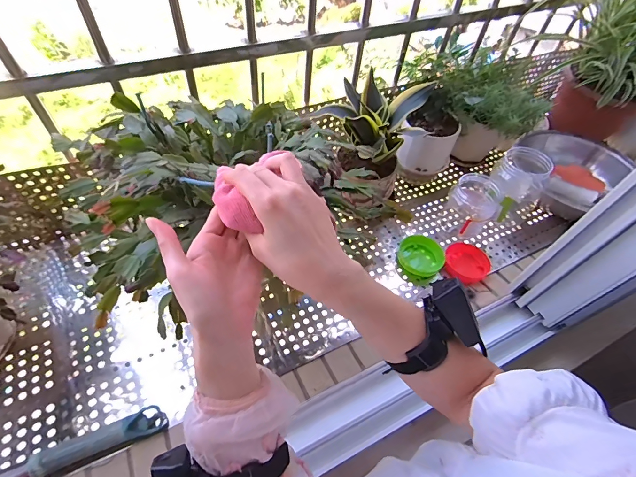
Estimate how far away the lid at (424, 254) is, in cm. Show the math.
Endpoints: (396, 256), (445, 256)
Physical size ≈ 9.9 cm
Apparent size = 445 - 396 = 49 px
Focal length ≈ 350 px
Distance = focal length * physical size / apparent size = 350 * 9.9 / 49 = 70.7 cm
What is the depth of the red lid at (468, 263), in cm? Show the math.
Endpoints: (444, 266), (491, 266)
Physical size ≈ 9.5 cm
Apparent size = 491 - 444 = 47 px
Distance = focal length * physical size / apparent size = 350 * 9.5 / 47 = 70.7 cm
